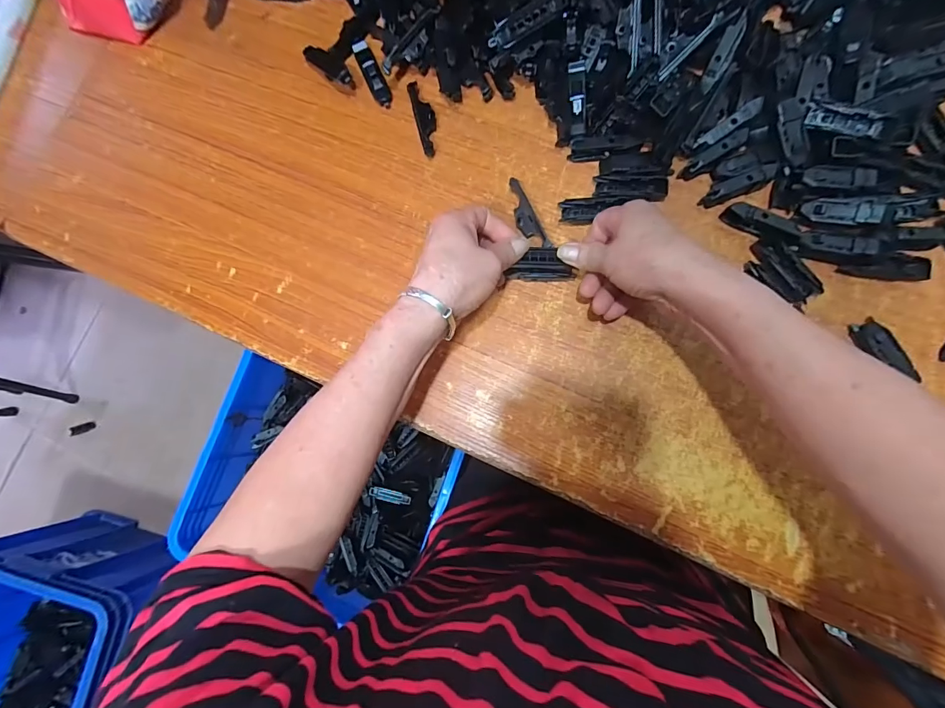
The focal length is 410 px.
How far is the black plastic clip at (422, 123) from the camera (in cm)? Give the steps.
Edges: (414, 81), (434, 157)
Physical size ~ 8.1 cm
Size in the image = sqrt((434 - 414)**2 + (157 - 81)**2) = 79 px
Depth = focal length * physical size / size in the image = 410 * 8.1 / 79 = 42.0 cm
